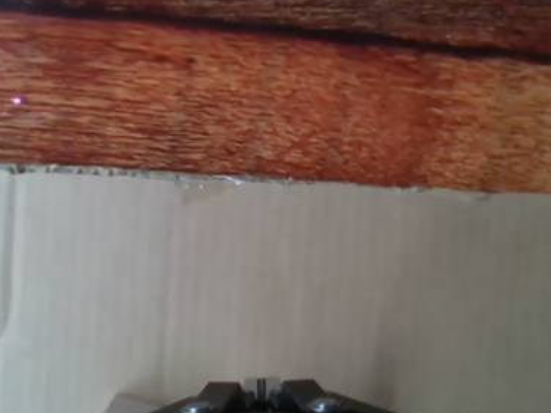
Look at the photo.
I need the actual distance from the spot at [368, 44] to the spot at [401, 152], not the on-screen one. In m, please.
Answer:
The distance is about 0.055 meters.
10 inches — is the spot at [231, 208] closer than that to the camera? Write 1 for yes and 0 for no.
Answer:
0
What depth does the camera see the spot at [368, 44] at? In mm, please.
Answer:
Approximately 326 millimeters.
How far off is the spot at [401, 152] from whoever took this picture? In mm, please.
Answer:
Approximately 330 millimeters.
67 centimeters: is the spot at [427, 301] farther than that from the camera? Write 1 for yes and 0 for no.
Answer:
0
